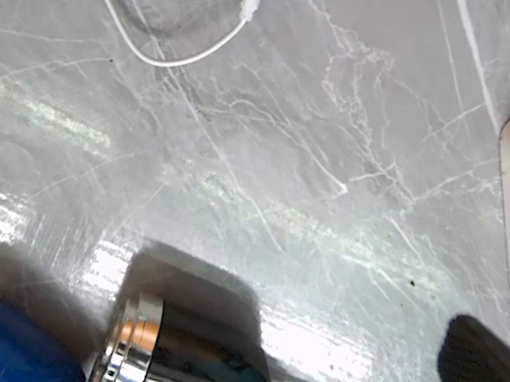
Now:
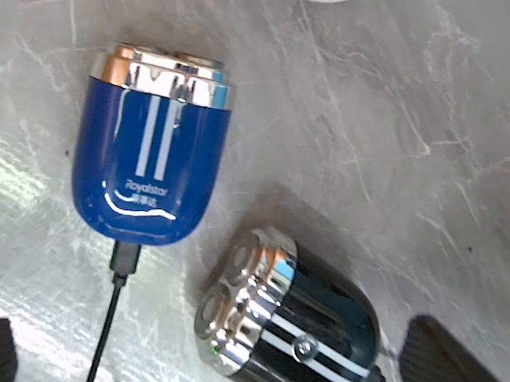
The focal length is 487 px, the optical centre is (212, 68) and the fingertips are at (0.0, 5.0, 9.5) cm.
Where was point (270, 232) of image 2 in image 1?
[139, 305]
